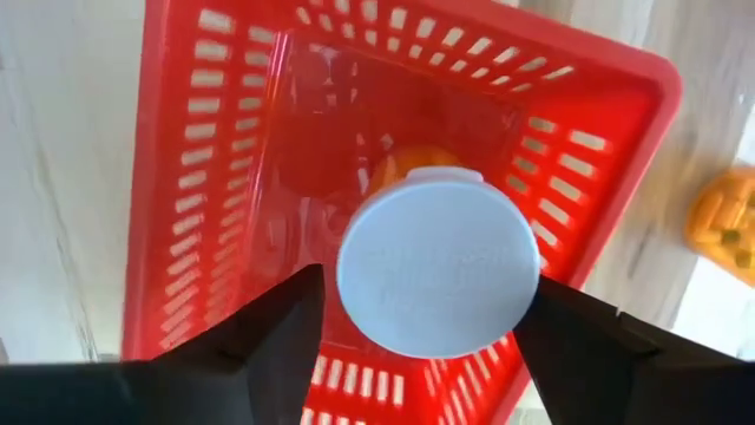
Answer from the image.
pre-approach fingertip alignment for the pill bottle at [437, 274] (mm; positive means right and down): +0, -16
the basket at [590, 188] from fingertips, gripper axes (mm; use signs: + is right and down and forward): +43, -27, +0
